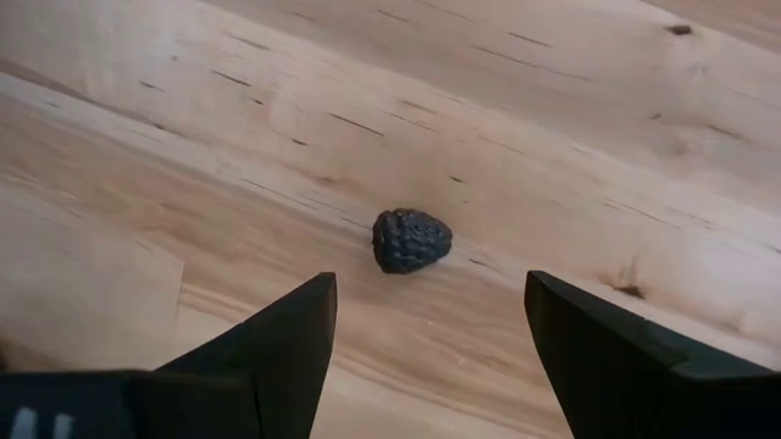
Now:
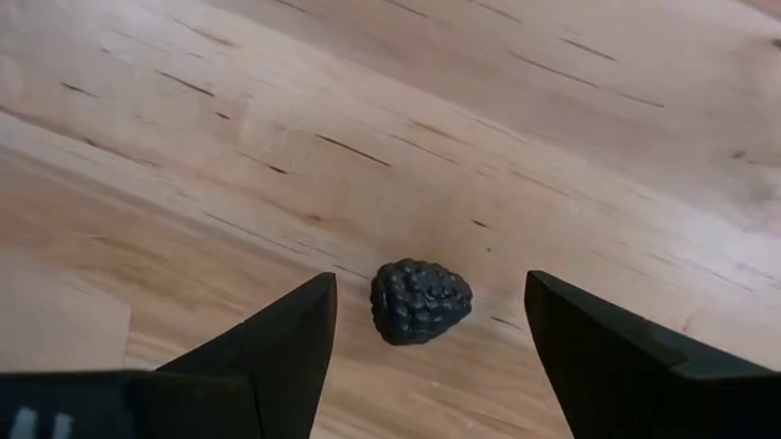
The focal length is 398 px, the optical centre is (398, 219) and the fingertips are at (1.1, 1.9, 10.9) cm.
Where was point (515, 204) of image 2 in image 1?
[485, 163]
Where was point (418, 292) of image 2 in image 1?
[406, 228]
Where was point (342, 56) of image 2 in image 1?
[345, 53]
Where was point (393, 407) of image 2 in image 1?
[396, 346]
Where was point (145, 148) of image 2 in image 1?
[199, 128]
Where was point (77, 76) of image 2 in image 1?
[152, 76]
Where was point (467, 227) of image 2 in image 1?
[447, 182]
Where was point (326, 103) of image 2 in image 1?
[334, 89]
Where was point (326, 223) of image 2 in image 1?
[336, 184]
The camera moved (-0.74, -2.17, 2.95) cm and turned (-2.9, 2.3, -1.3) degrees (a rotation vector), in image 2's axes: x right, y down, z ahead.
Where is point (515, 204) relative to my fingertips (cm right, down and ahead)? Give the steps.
In image 1: (485, 163)
Lens distortion: small
Corrected for the turn = (485, 163) rotated by (2.9, -2.3, 1.3) degrees = (471, 145)
Parallax in y = 145 - 204 = -59 px
Pixels from centre = 145 - 219 = -74 px
Depth = (focal length · move down - pixels from centre · move ahead) / parallax = (398 · (-2.17) - (-74) · 2.95) / (-59) = (-863.66 - (-218.3)) / (-59) = -645.36 / (-59) = 10.9 cm
Right of the camera = (x - centre x) · depth / focal length = (515 - 398) · 10.9 / 398 = 3.2 cm
Down from the camera = (y - centre y) · depth / focal length = (204 - 219) · 10.9 / 398 = -0.4 cm
Offset = (right, down, depth) - fingertips = (3.2, -0.4, 10.9) - (1.1, 1.9, 10.9) = (2.1, -2.3, 0.0) cm
Is that point where the fingertips would close? no
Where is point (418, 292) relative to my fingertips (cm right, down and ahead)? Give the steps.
In image 1: (406, 228)
Lens distortion: small
Corrected for the turn = (406, 228) rotated by (2.9, -2.3, 1.3) degrees = (390, 208)
Parallax in y = 208 - 292 = -84 px
Pixels from centre = 208 - 219 = -11 px
Depth = (focal length · move down - pixels from centre · move ahead) / parallax = (398 · (-2.17) - (-11) · 2.95) / (-84) = (-863.66 - (-32.45)) / (-84) = -831.21 / (-84) = 9.9 cm
Right of the camera = (x - centre x) · depth / focal length = (418 - 398) · 9.9 / 398 = 0.5 cm
Down from the camera = (y - centre y) · depth / focal length = (292 - 219) · 9.9 / 398 = 1.8 cm
Offset = (right, down, depth) - fingertips = (0.5, 1.8, 9.9) - (1.1, 1.9, 10.9) = (-0.6, -0.1, -1.0) cm
Is that point where the fingertips would close? yes
